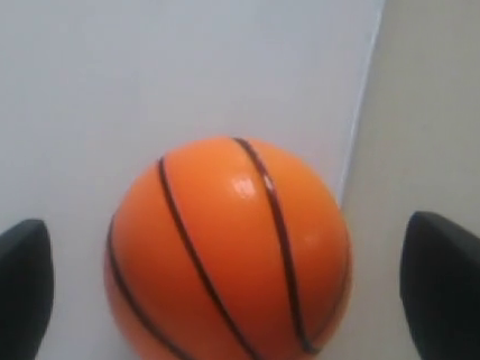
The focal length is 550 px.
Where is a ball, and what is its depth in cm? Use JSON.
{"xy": [227, 265], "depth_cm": 10.5}
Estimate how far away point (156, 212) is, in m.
0.112
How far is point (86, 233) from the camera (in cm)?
16.0
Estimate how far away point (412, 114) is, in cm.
17.0
